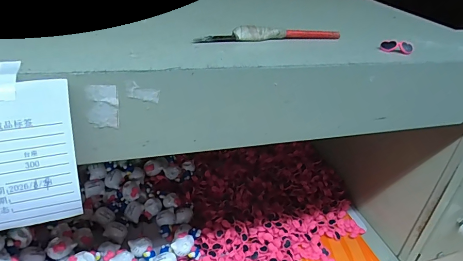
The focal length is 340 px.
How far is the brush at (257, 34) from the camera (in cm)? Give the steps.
Edge pixels: (195, 38), (340, 34)
True size parallel to the image plane ≈ 10.9 cm
Size in the image = √((340 − 195)² + (38 − 34)²) = 145 px
Depth = focal length × true size ÷ size in the image = 340 × 10.9 ÷ 145 = 25.6 cm
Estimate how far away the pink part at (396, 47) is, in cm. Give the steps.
Edge pixels: (379, 45), (413, 49)
True size parallel to the image plane ≈ 2.6 cm
Size in the image = √((413 − 379)² + (49 − 45)²) = 34 px
Depth = focal length × true size ÷ size in the image = 340 × 2.6 ÷ 34 = 26.0 cm
